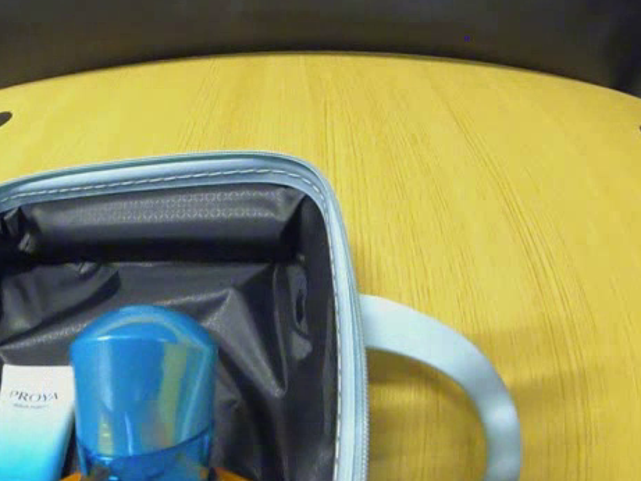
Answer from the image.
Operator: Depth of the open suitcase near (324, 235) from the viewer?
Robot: 21.2 cm
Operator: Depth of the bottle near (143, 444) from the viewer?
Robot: 9.6 cm
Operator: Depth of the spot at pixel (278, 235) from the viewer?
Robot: 24.7 cm
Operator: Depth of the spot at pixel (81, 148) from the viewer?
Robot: 38.9 cm
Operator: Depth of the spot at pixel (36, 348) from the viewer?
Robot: 20.9 cm
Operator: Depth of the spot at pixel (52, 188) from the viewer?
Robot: 22.7 cm
